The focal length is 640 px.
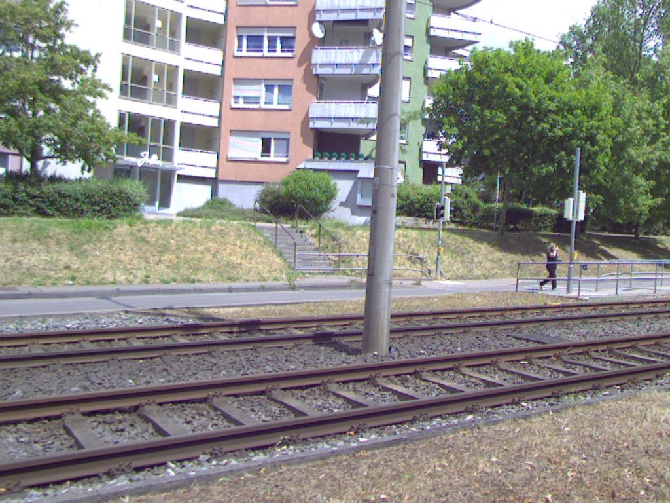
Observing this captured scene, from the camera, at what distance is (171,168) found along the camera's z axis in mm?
34977

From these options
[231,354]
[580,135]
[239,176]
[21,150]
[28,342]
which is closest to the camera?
[231,354]

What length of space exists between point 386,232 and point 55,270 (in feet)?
38.5

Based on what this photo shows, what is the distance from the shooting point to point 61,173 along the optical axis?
2698 cm

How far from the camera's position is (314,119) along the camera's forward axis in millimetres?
34529

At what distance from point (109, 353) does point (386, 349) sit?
3.45m

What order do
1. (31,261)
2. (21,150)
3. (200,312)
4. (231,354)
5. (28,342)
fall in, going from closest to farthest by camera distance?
(231,354)
(28,342)
(200,312)
(31,261)
(21,150)

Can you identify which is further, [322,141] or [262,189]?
[322,141]

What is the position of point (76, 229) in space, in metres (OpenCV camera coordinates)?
(-7.68, -0.63, 19.29)

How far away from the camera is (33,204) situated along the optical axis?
22.9 metres

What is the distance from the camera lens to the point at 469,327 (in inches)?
424

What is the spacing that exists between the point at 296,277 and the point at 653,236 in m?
28.8

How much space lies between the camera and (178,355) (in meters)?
7.79

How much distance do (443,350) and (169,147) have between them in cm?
2892

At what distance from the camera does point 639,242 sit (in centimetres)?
3687

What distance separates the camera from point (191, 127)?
37885 millimetres

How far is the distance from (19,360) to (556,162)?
25.1 meters

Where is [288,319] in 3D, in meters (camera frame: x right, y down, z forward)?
(-0.78, 1.10, 10.87)

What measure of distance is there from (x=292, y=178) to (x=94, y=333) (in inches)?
928

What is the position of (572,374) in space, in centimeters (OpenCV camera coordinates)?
(257, 128, 696)

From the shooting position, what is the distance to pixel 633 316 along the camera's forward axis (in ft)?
41.2

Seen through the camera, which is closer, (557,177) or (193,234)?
(193,234)
